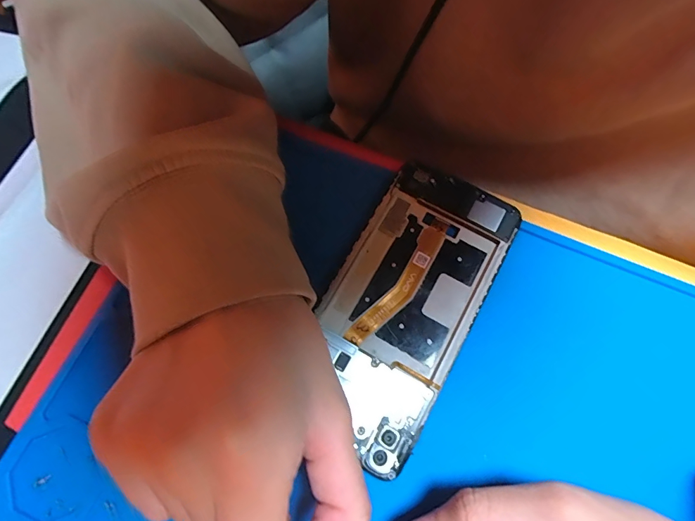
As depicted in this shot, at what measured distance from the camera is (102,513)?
172 millimetres

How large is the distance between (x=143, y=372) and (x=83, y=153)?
151 millimetres

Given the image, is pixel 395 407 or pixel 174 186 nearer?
pixel 174 186

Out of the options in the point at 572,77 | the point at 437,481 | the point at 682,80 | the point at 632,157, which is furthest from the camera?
the point at 632,157

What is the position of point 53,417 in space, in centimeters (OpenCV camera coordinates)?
(-13.7, 7.3, 18.4)

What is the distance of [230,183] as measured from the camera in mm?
165

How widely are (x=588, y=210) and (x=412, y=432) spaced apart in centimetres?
20.9

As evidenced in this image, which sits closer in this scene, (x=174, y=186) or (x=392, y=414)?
(x=174, y=186)

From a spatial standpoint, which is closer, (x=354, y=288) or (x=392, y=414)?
(x=392, y=414)

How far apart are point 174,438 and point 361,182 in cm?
16.3

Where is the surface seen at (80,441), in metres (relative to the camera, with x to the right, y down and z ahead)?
(-0.124, 0.084, 0.182)

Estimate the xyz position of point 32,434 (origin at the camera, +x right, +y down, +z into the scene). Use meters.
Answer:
(-0.144, 0.080, 0.180)

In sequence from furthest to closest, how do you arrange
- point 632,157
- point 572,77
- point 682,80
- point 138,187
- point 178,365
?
1. point 632,157
2. point 572,77
3. point 682,80
4. point 138,187
5. point 178,365

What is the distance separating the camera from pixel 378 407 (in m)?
0.180

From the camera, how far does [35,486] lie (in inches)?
6.87

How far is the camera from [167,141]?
0.157 m

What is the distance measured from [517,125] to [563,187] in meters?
0.057

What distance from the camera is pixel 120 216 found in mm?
157

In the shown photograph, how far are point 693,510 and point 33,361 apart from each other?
0.313 metres

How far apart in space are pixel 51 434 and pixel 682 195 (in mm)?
360

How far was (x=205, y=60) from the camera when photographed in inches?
8.15

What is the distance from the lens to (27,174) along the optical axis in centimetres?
22.5

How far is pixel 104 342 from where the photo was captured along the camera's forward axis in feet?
0.644
